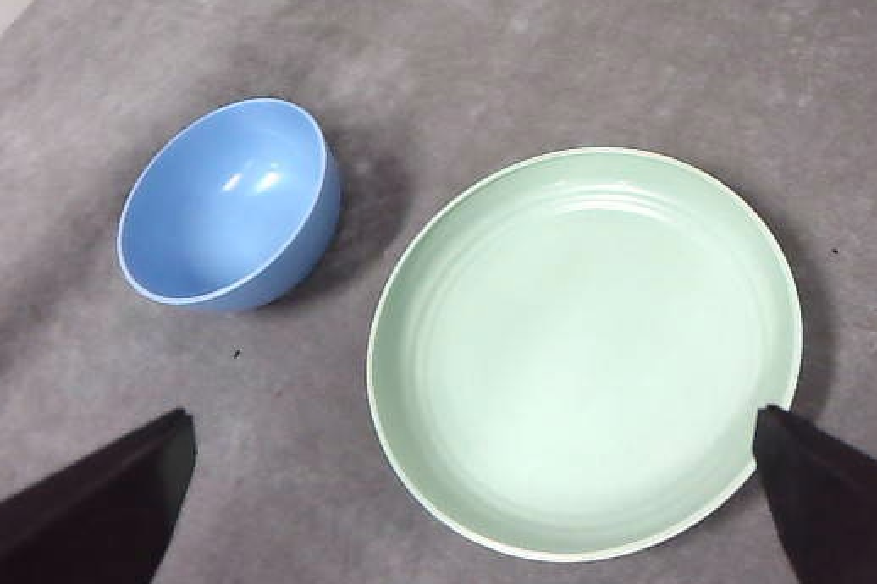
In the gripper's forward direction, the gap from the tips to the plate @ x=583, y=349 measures 220 millimetres.
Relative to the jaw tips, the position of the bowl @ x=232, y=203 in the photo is higher.
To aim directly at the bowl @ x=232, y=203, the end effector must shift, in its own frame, down.
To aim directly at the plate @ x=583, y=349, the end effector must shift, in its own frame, down.
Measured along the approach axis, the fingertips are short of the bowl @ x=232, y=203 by 365 millimetres.
